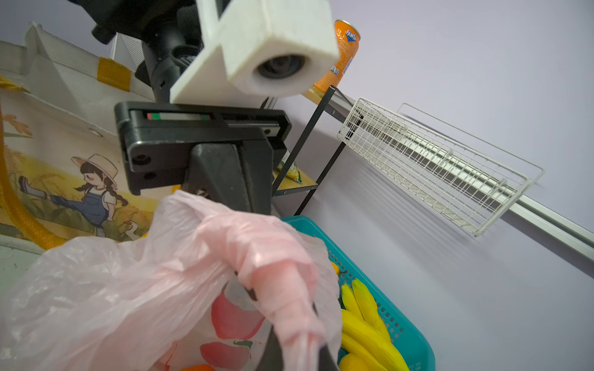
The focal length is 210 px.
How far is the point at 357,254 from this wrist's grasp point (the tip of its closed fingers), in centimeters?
48.6

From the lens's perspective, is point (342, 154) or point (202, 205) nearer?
point (202, 205)

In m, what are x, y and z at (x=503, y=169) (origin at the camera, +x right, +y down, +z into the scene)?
(0.371, -0.017, 0.367)

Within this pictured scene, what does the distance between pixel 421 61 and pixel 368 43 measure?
6.56 inches

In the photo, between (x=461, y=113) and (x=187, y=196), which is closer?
(x=187, y=196)

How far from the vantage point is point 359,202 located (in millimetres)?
551

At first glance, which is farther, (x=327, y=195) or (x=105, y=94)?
(x=327, y=195)

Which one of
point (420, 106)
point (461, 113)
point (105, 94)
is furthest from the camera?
point (420, 106)

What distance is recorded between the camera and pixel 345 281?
464 millimetres

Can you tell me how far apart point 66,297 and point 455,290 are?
53.0cm

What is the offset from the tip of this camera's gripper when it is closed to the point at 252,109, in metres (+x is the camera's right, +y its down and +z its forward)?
(-0.026, -0.094, 0.046)

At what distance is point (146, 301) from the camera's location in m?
0.079

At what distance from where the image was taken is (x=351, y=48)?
357mm

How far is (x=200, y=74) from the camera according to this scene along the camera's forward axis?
0.297 feet

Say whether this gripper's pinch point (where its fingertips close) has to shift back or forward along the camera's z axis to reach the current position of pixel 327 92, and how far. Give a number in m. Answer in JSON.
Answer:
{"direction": "forward", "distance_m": 0.236}

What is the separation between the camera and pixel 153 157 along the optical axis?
0.101 meters

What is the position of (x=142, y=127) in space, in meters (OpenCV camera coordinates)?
(-0.069, -0.022, 0.095)

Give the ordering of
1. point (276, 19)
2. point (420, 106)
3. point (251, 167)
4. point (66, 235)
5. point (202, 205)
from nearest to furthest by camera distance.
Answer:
point (276, 19) → point (202, 205) → point (251, 167) → point (66, 235) → point (420, 106)

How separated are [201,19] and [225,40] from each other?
24 millimetres

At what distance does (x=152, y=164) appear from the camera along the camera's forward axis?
0.104 metres

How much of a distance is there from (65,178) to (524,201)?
0.649m

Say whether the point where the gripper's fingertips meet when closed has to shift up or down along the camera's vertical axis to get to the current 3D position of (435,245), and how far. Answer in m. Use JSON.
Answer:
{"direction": "down", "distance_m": 0.075}

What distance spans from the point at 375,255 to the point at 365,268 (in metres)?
0.040

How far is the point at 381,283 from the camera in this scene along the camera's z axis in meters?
0.485

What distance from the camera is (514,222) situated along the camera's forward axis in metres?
0.355

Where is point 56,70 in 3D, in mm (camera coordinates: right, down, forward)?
(-319, -137, 281)

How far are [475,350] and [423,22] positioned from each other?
63.8cm
